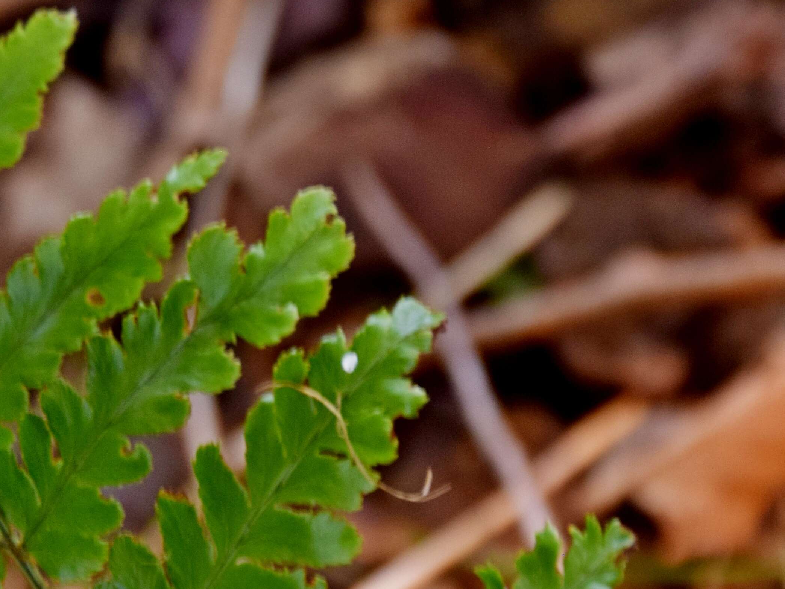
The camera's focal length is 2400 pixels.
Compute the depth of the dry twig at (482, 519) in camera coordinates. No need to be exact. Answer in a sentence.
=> The dry twig at (482, 519) lies at roughly 369 mm from the camera.
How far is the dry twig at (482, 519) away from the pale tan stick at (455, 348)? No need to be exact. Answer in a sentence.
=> The distance from the dry twig at (482, 519) to the pale tan stick at (455, 348) is 36 mm.
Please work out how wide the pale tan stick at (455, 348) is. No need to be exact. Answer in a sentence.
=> Measured across, the pale tan stick at (455, 348) comes to 5 mm.
